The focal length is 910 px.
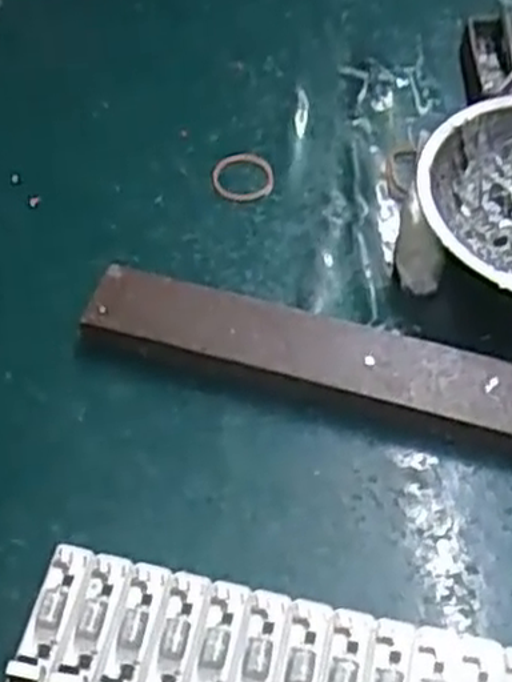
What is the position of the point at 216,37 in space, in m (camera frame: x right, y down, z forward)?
(-0.023, -0.171, 0.536)

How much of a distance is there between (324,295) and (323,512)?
11.1 centimetres

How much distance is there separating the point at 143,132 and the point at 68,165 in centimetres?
4.3

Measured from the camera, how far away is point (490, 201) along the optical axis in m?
0.433

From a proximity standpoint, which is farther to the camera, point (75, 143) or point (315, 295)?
point (75, 143)

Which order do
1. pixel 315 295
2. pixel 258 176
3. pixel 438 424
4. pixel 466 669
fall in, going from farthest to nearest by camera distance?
pixel 258 176, pixel 315 295, pixel 438 424, pixel 466 669

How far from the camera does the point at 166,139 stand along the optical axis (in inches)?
18.69

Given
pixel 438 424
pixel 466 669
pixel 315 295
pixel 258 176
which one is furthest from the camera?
pixel 258 176

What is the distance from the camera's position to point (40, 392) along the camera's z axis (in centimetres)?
38.5

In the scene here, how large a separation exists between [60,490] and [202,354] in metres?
0.081

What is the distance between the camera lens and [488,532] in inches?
13.39

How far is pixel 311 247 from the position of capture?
0.434m

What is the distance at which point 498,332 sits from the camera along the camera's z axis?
0.394m

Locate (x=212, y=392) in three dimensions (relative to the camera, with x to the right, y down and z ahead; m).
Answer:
(-0.018, 0.022, 0.379)

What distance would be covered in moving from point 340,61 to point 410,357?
208 mm

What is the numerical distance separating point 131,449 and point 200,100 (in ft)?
0.704

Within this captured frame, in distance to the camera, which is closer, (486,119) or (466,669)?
(466,669)

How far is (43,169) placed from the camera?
46.1 centimetres

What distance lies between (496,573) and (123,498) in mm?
143

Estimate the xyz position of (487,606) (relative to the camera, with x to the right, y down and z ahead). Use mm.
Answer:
(83, 95, 321)

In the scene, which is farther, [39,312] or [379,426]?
[39,312]

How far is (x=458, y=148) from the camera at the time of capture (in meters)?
0.429

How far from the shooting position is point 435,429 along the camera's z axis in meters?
0.362
